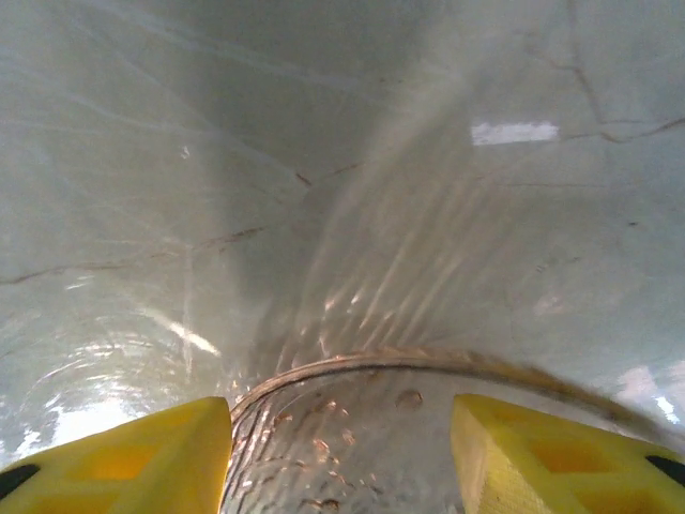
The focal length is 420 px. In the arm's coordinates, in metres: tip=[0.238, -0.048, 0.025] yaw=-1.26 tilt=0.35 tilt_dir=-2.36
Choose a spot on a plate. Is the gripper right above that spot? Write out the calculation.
Plate: pixel (353, 428)
Going straight down, the gripper lands at: (338, 407)
Offset right in the picture ≈ 0.004 m
Offset up in the picture ≈ -0.008 m
Picture right, in the arm's axes = (cos(yaw), sin(yaw)) = (cos(-1.26), sin(-1.26)) = (0.306, -0.952)
Picture up, in the arm's axes = (-sin(yaw), cos(yaw)) = (0.952, 0.306)
Move = offset right * picture right + offset up * picture up = 0.004 * (0.306, -0.952) + (-0.008) * (0.952, 0.306) = (-0.006, -0.006) m
Goal = tip + move = (0.238, -0.048) + (-0.006, -0.006) = (0.232, -0.054) m
Length of the move = sqrt((-0.006)^2 + (-0.006)^2) = 0.008 m
Lined up (within 0.02 m)? 0.008 < 0.02, so yes
